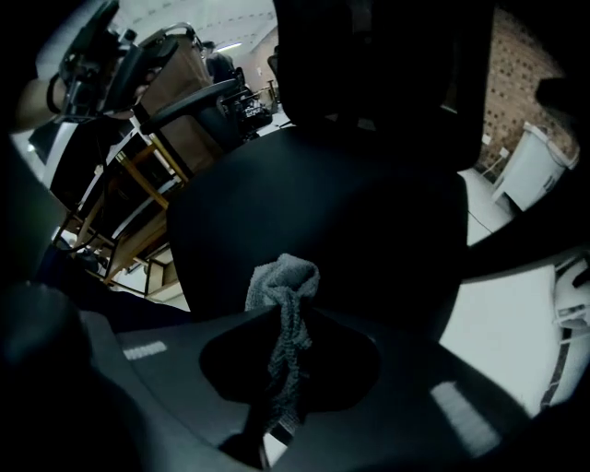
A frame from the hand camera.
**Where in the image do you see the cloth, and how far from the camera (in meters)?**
(281, 281), 0.106 m

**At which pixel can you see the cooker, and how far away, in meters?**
No cooker in view, so I can't say.

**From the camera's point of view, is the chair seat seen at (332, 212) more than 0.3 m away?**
No.

